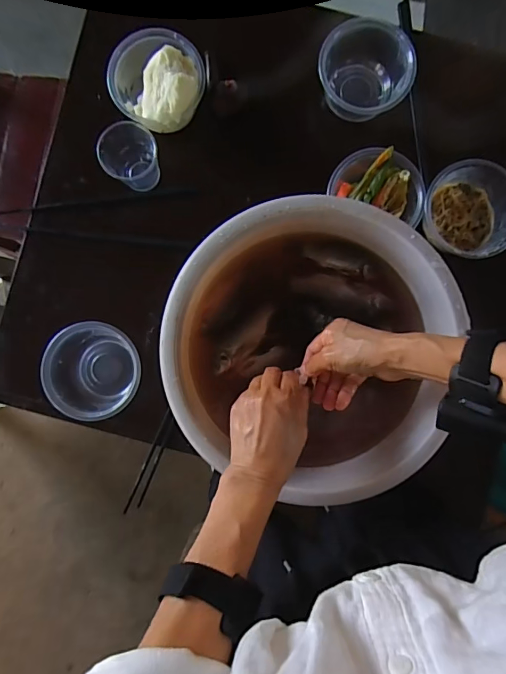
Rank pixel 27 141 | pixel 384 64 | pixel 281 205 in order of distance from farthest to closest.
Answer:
pixel 27 141 > pixel 384 64 > pixel 281 205

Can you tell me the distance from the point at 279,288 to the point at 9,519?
116.0 centimetres

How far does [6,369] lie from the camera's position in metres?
0.574

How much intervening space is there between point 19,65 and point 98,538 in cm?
135.9

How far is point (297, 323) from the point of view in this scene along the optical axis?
503 millimetres

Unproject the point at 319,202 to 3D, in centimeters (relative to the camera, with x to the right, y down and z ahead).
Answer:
(6.9, -14.1, 44.4)

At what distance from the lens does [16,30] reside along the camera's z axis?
123.4 centimetres

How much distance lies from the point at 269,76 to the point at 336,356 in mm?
400

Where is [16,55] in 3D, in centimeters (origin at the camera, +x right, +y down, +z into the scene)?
(-67.0, -79.8, 121.0)

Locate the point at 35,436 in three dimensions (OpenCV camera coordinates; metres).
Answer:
(-0.595, 0.272, 1.170)

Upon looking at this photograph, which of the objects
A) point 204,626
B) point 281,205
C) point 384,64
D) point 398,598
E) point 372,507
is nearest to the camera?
point 398,598

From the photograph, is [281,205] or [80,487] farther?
[80,487]

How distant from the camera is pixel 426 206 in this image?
0.510m

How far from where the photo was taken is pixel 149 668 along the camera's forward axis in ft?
0.787

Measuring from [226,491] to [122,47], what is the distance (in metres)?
0.502

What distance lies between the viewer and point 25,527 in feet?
3.983

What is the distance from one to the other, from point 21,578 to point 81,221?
115.6 cm

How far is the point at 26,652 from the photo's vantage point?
1.216 metres

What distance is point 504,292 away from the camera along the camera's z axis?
60.5cm

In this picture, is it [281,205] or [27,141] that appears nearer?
[281,205]

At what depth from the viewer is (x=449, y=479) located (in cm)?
52.3

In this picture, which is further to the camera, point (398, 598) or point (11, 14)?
point (11, 14)

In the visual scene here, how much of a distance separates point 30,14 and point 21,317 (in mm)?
1205
